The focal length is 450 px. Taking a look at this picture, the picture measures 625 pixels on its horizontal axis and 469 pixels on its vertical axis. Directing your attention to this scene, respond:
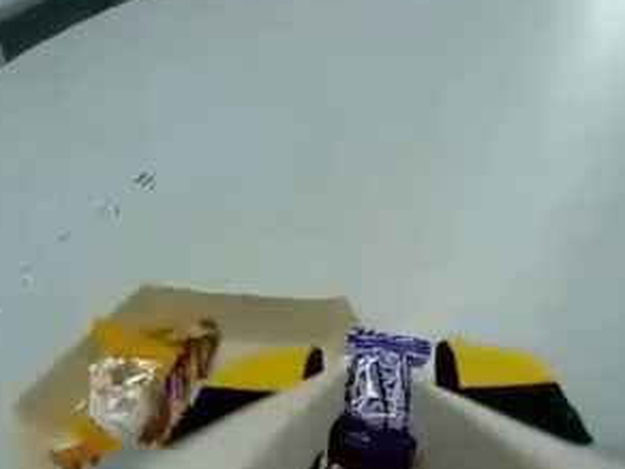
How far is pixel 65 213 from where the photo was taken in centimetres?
34.3

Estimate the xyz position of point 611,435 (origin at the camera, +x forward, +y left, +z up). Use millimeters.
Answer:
(169, -137, -107)

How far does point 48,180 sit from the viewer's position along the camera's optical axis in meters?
0.379

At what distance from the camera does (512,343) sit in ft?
0.717

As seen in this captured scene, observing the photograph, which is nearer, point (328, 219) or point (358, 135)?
point (328, 219)

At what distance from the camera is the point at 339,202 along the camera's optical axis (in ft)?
1.022

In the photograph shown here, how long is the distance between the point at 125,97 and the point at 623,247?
1.646ft

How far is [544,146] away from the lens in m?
0.318

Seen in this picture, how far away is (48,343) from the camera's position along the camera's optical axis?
0.835 ft

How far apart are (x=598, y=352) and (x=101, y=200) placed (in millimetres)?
367

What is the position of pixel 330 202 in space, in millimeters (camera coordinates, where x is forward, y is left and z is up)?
(313, -13, 22)

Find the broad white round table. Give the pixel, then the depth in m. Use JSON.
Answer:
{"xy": [534, 163], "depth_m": 0.307}

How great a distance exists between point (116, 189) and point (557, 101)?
15.72 inches

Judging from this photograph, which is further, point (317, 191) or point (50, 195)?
point (50, 195)

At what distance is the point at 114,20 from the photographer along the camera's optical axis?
27.78 inches

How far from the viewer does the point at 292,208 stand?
1.027 feet

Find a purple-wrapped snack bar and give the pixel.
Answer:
(367, 442)

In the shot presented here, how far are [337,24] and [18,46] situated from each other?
1.991 m

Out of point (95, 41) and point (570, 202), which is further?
point (95, 41)
